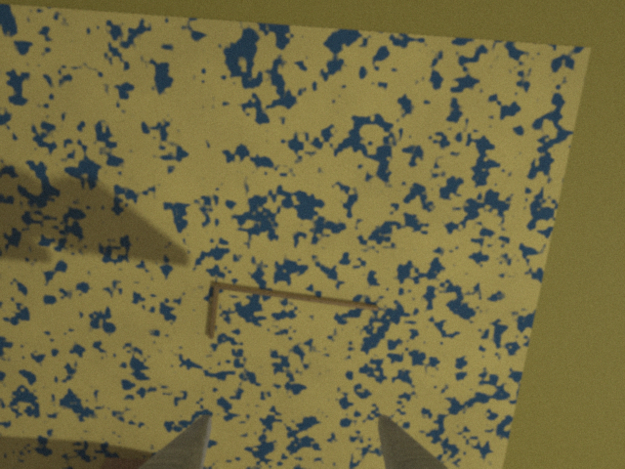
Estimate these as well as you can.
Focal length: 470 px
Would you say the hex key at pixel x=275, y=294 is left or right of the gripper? left
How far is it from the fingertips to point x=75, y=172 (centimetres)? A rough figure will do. 16 cm
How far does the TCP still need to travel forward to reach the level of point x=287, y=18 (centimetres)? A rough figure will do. 9 cm
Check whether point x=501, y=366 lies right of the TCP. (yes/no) yes
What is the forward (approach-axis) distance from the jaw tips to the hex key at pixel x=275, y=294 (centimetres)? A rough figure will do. 8 cm
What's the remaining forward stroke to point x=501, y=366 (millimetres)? 82 mm
